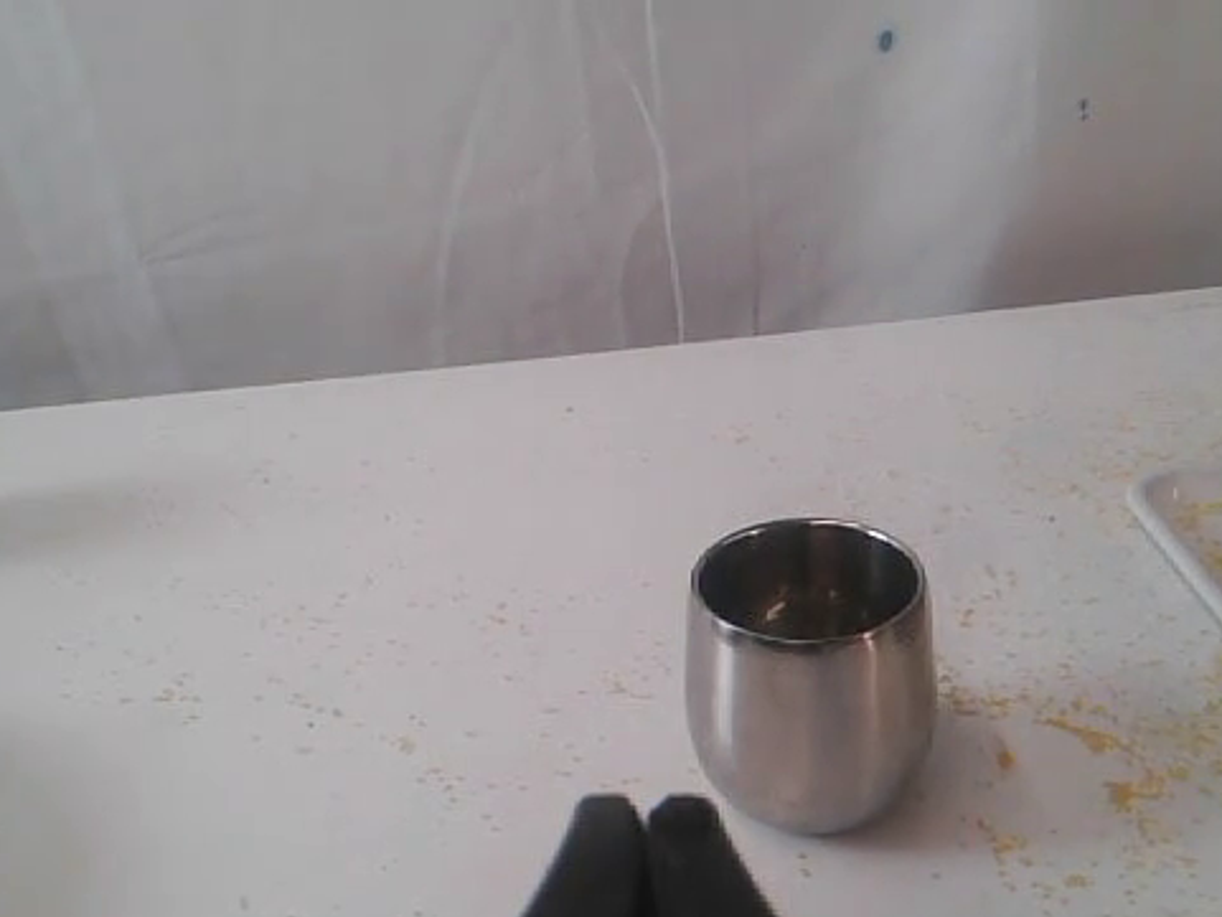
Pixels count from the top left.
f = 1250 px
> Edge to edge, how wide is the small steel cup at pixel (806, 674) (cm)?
7.2 cm.
